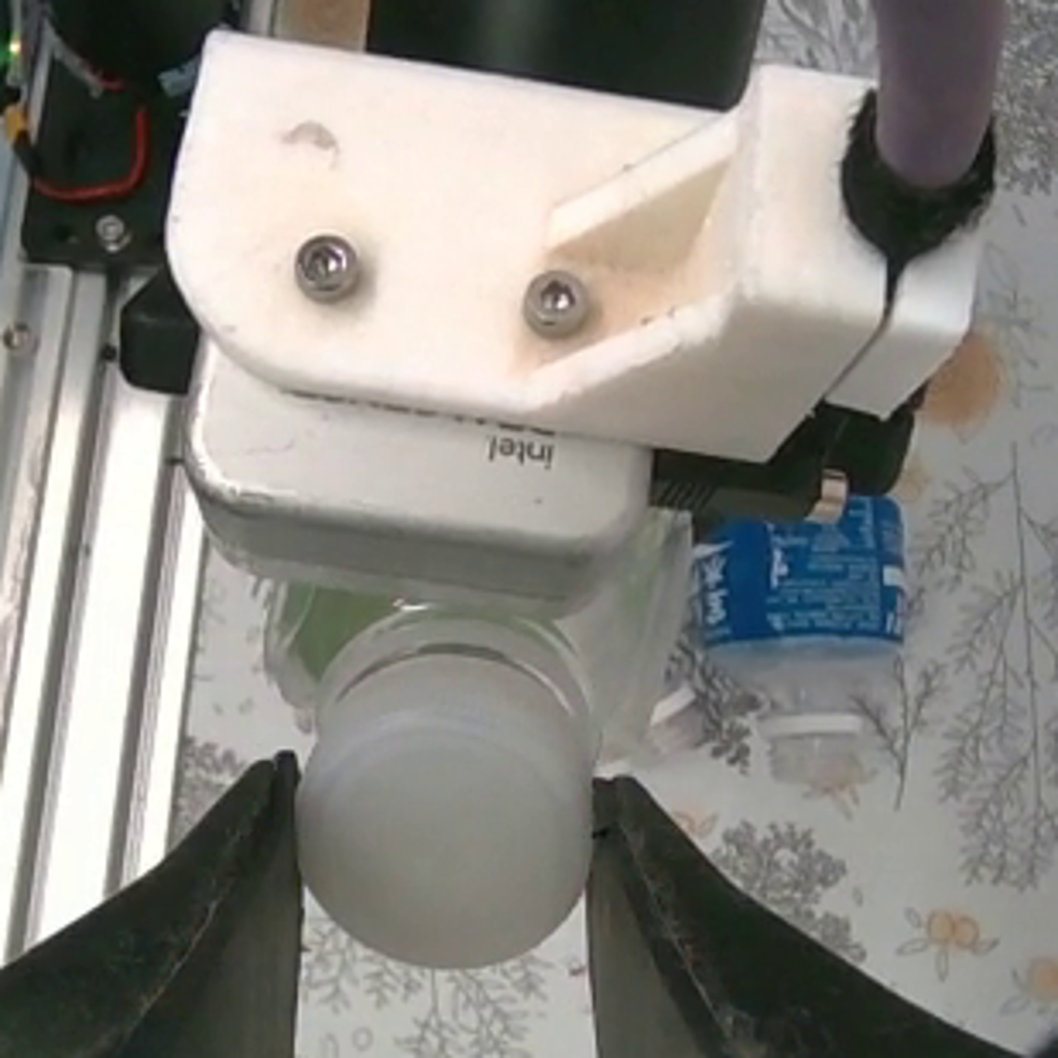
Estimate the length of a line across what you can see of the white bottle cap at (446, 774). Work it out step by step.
Real span ≈ 3.5 cm
Endpoints: (440, 967), (451, 645)
Span in the image = √((451 - 440)² + (967 - 645)²) = 322 px
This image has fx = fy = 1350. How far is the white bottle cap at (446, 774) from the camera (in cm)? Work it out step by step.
Depth = focal length × real span / span in the image = 1350 × 3.5 / 322 = 14.7 cm
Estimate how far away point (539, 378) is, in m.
0.115
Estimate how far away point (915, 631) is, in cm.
46.4
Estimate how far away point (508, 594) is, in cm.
13.2
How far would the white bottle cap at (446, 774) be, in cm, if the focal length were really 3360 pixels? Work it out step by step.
Depth = focal length × real span / span in the image = 3360 × 3.5 / 322 = 36.5 cm
